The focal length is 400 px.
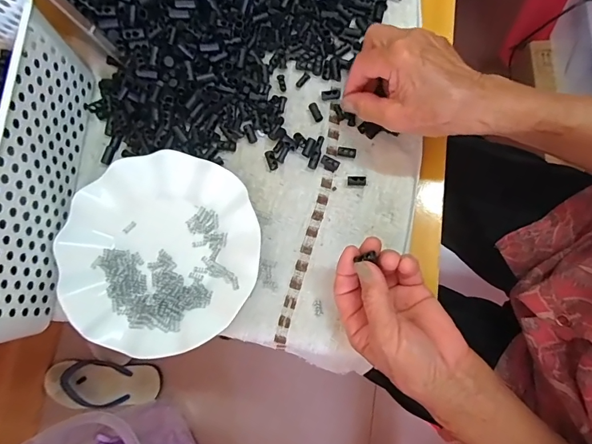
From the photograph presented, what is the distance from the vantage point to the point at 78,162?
1.356 ft

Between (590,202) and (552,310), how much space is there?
132 millimetres

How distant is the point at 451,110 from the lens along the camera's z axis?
0.311 metres

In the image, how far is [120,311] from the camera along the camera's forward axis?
37.6 cm

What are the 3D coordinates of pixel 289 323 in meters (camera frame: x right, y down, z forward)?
(-0.006, 0.095, 0.371)

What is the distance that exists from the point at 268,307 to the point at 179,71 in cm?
24.1

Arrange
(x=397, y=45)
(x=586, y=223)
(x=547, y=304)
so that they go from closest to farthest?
1. (x=397, y=45)
2. (x=547, y=304)
3. (x=586, y=223)

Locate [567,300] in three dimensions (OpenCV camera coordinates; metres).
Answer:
(0.251, 0.072, 0.351)

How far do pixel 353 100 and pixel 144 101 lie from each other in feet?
0.654

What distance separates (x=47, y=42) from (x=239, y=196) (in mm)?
205

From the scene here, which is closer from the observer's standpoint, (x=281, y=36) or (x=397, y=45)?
(x=397, y=45)

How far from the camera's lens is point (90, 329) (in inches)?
14.49

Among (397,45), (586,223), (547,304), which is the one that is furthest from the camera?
(586,223)

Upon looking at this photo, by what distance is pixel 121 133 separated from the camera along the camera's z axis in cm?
41.4

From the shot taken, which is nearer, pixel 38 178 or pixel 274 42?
pixel 38 178

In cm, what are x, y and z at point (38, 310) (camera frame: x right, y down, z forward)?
(-22.7, 7.9, 37.3)

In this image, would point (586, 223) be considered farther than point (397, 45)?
Yes

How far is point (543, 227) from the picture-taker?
40.3 cm

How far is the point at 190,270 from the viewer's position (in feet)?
1.272

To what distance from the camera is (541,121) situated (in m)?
0.307

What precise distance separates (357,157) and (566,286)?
9.05 inches

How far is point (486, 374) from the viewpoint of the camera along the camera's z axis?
30.4 cm

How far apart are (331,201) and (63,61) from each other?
0.906 feet
